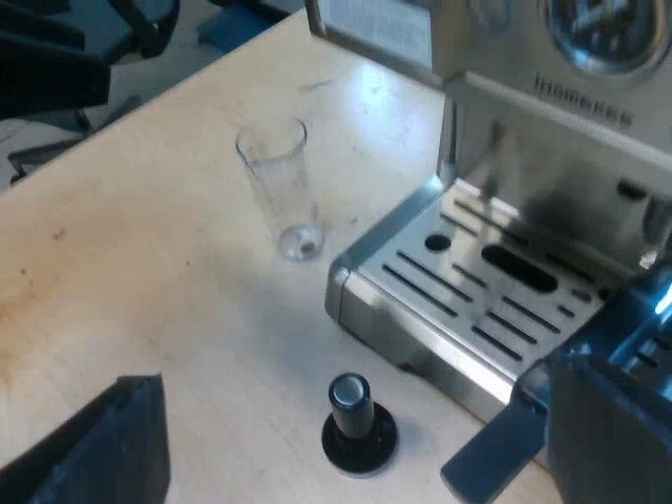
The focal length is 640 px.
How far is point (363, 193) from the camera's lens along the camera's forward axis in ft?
1.900

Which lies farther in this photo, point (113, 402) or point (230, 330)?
point (230, 330)

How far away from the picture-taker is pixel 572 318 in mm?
407

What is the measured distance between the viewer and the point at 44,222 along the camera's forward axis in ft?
1.989

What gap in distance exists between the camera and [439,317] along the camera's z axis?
16.48 inches

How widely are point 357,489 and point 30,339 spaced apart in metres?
0.294

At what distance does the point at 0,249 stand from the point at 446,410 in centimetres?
42.8

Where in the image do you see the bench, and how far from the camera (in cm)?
(159, 263), 55.6 cm

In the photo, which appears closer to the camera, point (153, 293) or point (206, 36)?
point (153, 293)

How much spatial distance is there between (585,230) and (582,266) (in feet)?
0.078

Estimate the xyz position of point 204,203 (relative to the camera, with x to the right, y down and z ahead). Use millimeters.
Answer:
(-131, -56, 597)

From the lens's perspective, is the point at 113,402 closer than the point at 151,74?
Yes

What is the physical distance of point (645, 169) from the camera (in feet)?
0.772

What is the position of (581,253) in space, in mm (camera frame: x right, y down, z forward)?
(160, -7, 437)

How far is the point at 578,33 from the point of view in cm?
22.3

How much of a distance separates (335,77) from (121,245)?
11.50 inches

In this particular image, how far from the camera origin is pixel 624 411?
85mm

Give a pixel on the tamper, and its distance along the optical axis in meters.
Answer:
(356,425), 0.389 meters

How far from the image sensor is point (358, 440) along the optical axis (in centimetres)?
40.4
